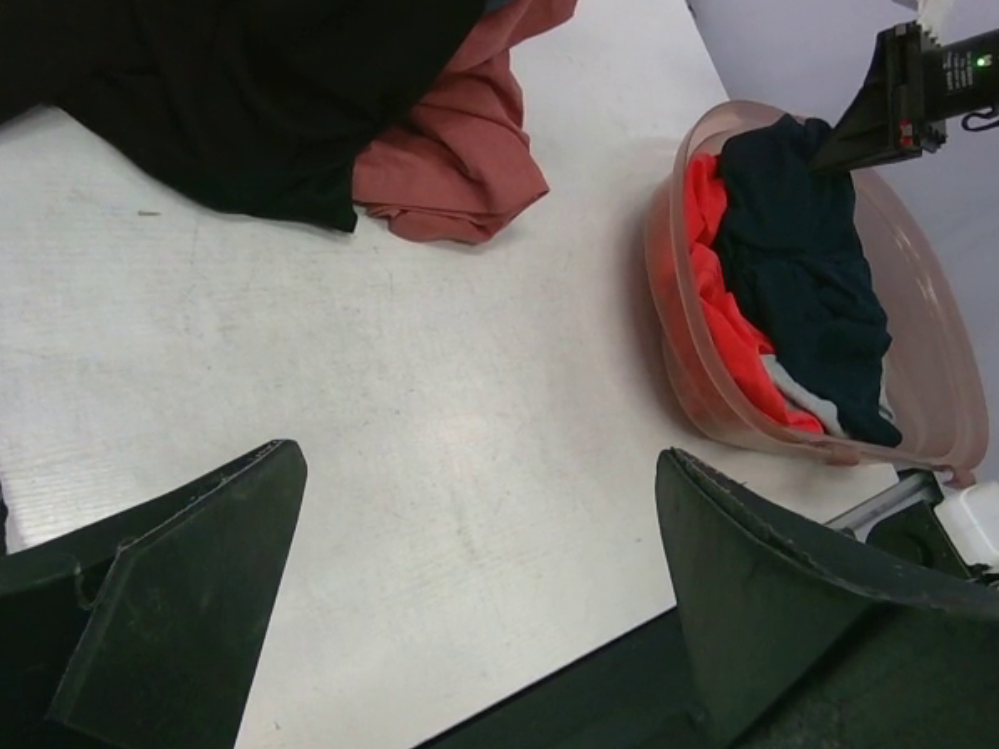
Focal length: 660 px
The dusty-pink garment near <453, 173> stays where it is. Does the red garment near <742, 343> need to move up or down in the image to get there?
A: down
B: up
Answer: B
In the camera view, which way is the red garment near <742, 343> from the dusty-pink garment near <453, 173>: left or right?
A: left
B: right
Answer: B
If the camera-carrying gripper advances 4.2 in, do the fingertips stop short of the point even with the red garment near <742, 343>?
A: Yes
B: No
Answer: A
